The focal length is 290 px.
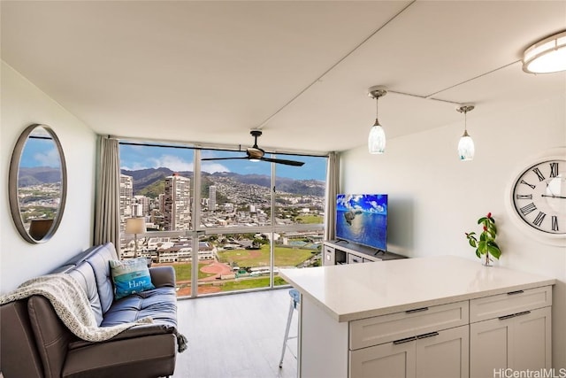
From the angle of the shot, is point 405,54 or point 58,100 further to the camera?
point 58,100

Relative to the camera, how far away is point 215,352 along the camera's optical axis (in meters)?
2.79

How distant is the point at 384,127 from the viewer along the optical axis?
3230 mm

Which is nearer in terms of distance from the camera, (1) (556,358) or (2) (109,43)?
(2) (109,43)

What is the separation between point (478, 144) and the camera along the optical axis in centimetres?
277

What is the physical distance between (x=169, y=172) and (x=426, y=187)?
11.5 ft

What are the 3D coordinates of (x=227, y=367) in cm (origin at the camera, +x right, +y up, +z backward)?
(-49, -159, -255)

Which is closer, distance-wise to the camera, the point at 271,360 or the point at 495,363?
the point at 495,363

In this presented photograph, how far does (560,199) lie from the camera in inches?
84.6

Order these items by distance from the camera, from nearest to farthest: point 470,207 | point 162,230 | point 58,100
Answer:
point 58,100 → point 470,207 → point 162,230

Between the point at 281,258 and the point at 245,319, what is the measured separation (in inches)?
59.2

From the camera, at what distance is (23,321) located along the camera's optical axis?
5.08 feet

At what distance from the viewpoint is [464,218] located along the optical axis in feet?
9.48

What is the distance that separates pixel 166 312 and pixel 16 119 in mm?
1883

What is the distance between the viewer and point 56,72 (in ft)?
6.01

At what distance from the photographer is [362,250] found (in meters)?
4.01

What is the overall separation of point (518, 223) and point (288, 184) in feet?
10.5

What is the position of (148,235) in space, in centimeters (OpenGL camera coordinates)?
(-193, -67, -411)

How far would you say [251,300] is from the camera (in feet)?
13.8

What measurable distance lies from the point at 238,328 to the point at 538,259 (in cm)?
293

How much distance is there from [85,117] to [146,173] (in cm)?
135

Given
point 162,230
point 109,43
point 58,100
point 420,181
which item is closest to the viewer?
point 109,43

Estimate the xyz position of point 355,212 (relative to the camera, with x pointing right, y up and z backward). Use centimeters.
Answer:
(107, -35, -421)
